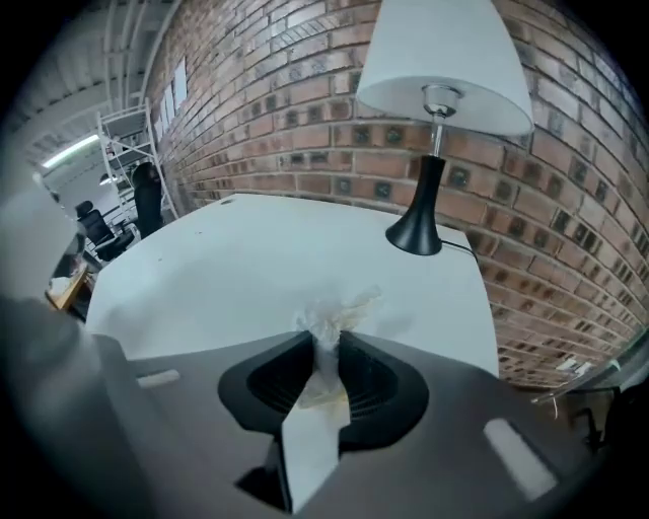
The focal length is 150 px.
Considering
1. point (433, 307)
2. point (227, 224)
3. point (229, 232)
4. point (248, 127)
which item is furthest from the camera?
point (248, 127)

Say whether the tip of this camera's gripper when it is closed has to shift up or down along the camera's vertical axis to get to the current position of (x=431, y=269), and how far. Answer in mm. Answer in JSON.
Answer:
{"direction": "up", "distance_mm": 35}

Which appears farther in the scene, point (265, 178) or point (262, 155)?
point (265, 178)

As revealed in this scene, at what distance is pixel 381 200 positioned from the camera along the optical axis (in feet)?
1.110

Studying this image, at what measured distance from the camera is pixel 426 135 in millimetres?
216

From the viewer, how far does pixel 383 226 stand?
0.931ft

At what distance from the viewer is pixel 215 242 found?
26.1 cm

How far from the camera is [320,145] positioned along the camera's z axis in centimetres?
33.3

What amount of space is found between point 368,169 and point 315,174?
5.74 inches

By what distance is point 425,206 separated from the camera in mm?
196

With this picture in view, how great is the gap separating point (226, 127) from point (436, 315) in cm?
81.6

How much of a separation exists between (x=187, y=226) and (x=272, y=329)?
1.434 feet

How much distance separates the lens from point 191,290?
165 mm

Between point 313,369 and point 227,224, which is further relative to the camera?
point 227,224

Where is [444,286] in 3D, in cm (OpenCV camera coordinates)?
(14.7, 3.7, 16.0)

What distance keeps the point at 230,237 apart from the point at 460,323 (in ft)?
1.236

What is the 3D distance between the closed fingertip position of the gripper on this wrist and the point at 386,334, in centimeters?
6.6

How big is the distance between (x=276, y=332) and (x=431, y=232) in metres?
0.245

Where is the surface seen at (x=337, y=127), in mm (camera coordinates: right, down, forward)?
(25, -296, 289)

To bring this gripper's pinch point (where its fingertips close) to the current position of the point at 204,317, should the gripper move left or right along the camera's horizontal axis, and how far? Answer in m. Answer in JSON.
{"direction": "left", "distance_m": 0.127}

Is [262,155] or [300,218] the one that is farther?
[262,155]

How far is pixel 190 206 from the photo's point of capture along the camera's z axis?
42.33 inches

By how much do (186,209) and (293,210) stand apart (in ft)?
5.293

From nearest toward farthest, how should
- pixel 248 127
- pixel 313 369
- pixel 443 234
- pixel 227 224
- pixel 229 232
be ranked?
pixel 313 369, pixel 443 234, pixel 229 232, pixel 227 224, pixel 248 127

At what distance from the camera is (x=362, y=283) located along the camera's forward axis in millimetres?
173

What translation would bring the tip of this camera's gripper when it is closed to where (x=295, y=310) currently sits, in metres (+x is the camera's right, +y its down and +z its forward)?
(-0.024, 0.002, 0.041)

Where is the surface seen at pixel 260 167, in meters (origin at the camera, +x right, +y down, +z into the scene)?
(-0.231, -0.310, 0.467)
